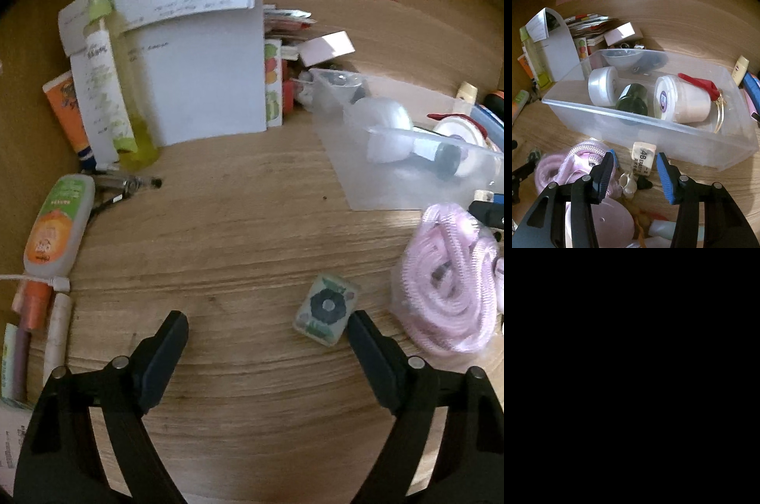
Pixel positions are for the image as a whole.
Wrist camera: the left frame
### Find the distance between the wooden desk at (229,240) and the camera.
The depth is 161 mm.

### From the camera, how far is the spot at pixel (321,277)?
Approximately 124 mm.

### Camera-to-small green packet at (326,308) range?
Its depth is about 114 mm.

